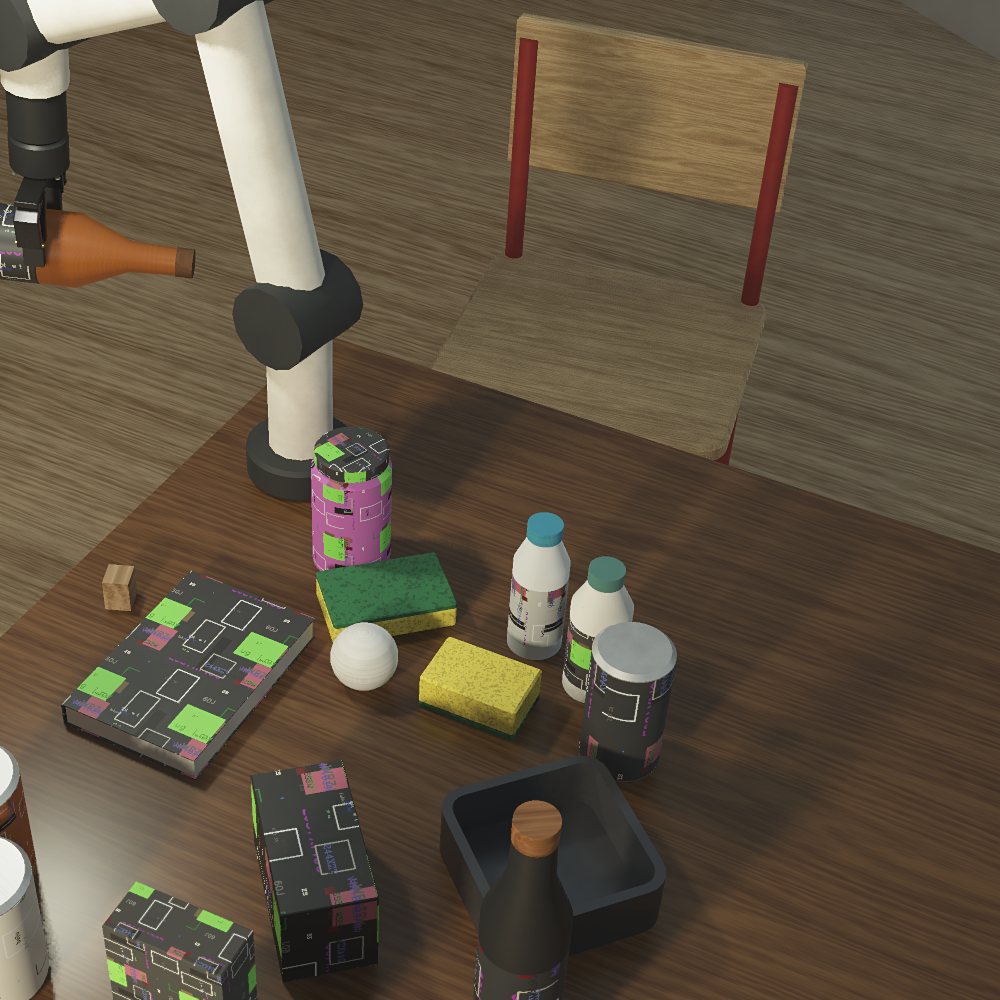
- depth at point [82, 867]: 1.24 meters.
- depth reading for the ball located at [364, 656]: 1.36 meters.
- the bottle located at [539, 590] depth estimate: 1.38 meters.
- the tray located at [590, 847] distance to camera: 1.28 meters.
